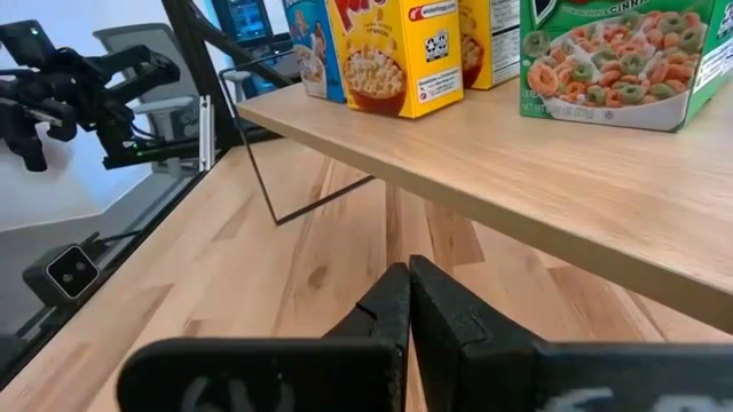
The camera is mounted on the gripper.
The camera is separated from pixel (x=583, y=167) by 14.4cm.
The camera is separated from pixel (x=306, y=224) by 43.5cm.
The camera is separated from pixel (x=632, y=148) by 15.0cm.
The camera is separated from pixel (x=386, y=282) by 8.5cm.
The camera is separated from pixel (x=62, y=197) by 271.7cm.
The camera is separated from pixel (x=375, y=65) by 23.2cm.
